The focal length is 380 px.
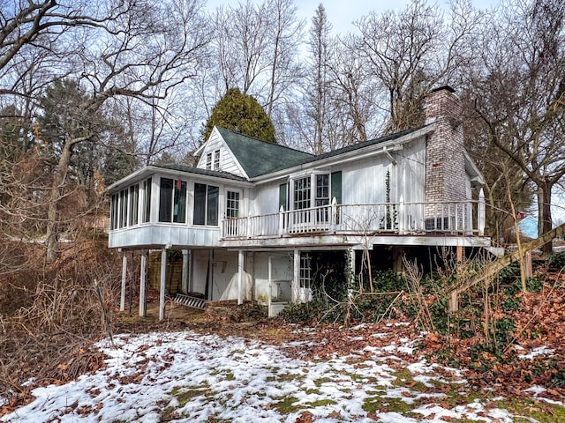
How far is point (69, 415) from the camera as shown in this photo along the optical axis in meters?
5.08

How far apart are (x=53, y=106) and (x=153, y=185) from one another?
8.25 m

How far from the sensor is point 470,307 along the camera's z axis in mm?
6355

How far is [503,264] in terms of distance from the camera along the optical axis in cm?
688

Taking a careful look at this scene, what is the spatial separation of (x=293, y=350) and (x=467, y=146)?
1698 cm

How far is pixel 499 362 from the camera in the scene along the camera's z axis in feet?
17.2

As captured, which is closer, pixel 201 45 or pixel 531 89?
pixel 531 89

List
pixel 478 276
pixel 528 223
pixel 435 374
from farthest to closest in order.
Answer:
pixel 528 223 → pixel 478 276 → pixel 435 374

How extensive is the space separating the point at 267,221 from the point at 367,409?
9038 millimetres

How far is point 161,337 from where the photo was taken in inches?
340

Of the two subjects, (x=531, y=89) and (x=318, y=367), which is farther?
(x=531, y=89)

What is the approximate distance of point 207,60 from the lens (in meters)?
25.0

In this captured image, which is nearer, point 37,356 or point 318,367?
point 318,367

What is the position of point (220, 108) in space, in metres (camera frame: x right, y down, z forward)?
(-4.11, -6.79, 24.80)

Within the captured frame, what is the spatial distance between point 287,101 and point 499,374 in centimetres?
2737

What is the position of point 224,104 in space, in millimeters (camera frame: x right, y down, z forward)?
(-3816, -7078, 24781)

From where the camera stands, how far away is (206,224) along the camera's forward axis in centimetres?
1348

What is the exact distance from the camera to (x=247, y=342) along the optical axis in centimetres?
801

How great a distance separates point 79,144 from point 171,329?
24.1 meters

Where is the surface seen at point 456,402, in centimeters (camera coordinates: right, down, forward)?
(196, 215, 422)

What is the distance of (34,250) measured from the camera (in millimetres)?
13922

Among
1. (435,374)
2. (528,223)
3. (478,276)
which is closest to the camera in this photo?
(435,374)

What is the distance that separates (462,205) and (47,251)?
14.5 m
